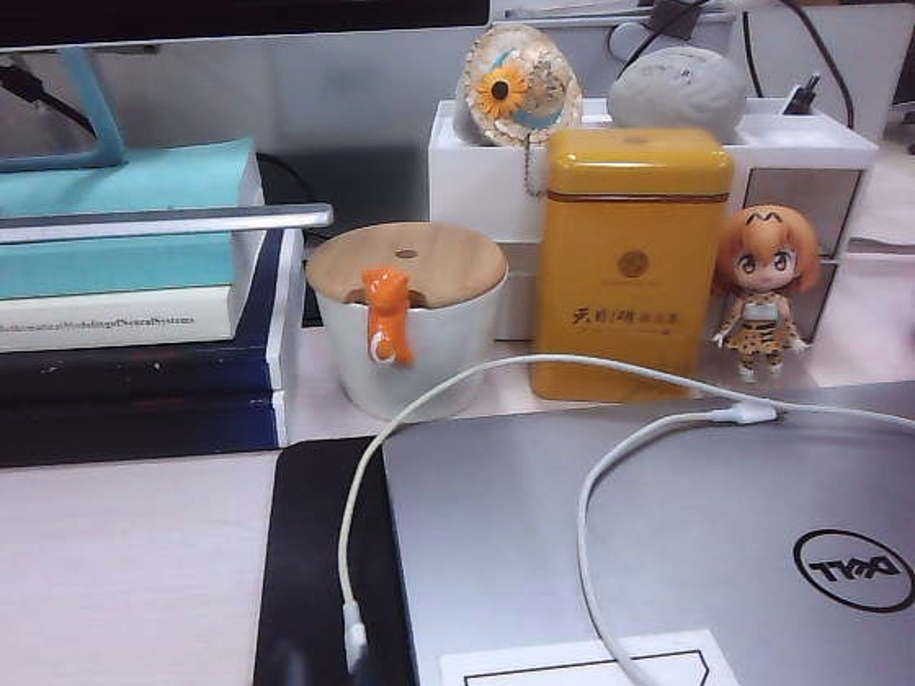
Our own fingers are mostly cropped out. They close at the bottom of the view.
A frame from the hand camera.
left/right shift for the silver laptop at [654, 554]:
Right 104 millimetres
forward reach from the fingertips to the silver laptop at [654, 554]:
150 millimetres
